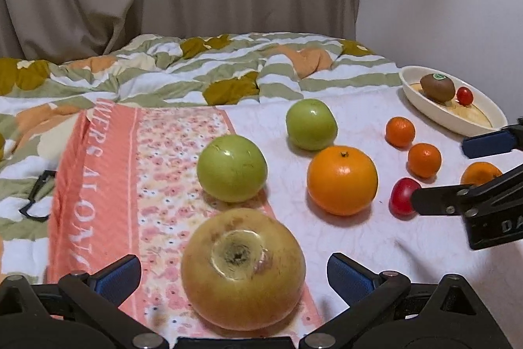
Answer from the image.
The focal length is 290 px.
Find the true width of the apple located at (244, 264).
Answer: 0.065 meters
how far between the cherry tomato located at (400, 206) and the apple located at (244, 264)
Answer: 0.156 meters
